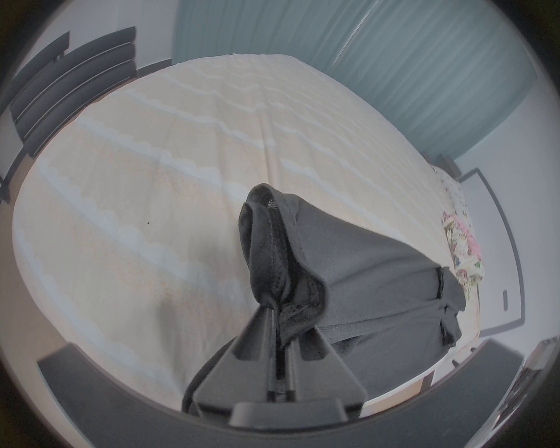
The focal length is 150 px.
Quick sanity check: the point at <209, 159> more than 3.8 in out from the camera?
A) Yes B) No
A) Yes
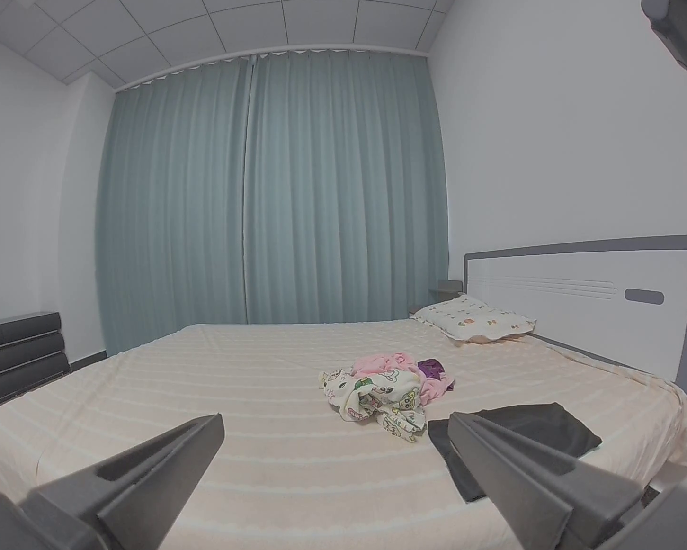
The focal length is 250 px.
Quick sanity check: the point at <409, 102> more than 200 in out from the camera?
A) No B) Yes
A) No
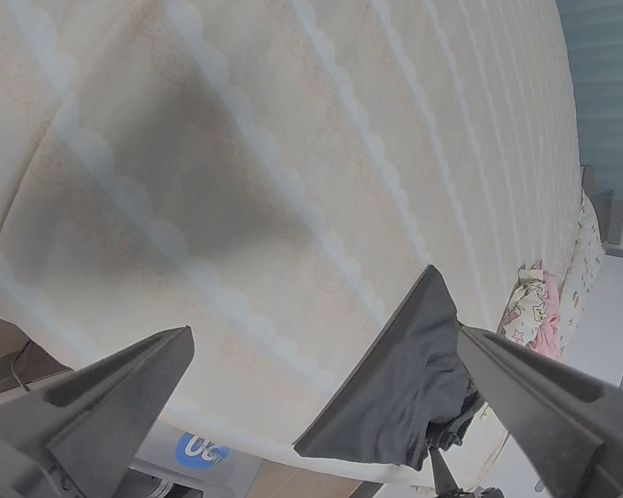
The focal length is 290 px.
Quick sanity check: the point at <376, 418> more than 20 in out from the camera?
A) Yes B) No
B) No
